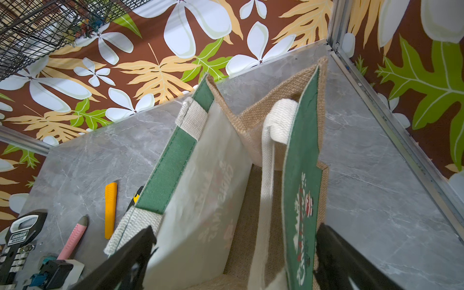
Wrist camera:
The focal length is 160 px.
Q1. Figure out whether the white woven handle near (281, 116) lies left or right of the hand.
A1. Right

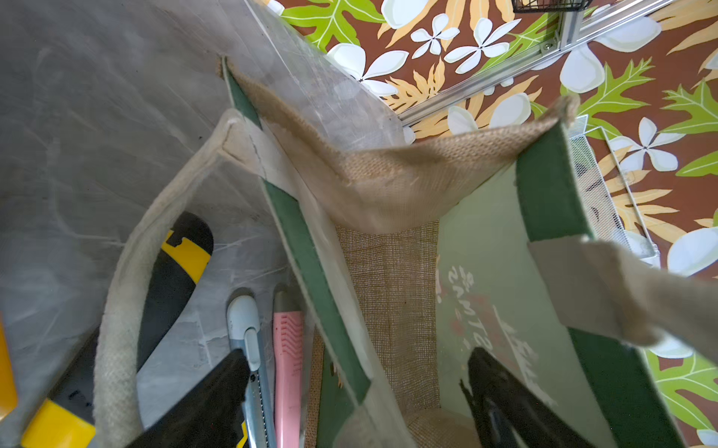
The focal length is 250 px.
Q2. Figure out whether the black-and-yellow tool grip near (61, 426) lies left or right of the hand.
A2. Left

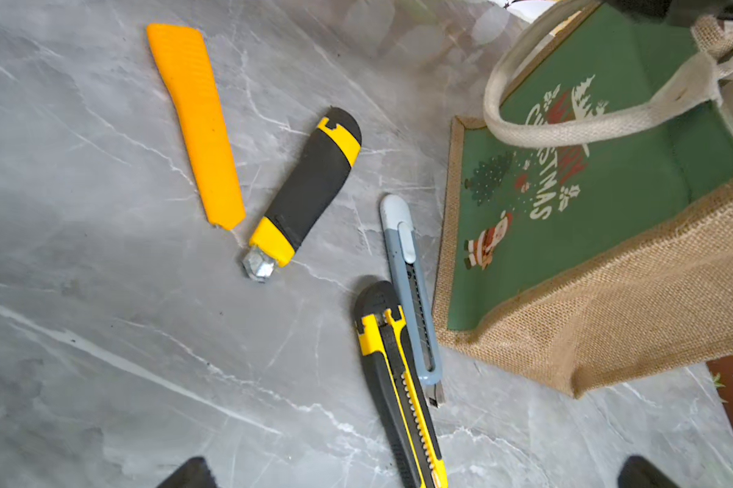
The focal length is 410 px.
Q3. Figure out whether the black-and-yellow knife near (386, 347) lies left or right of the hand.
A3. Left

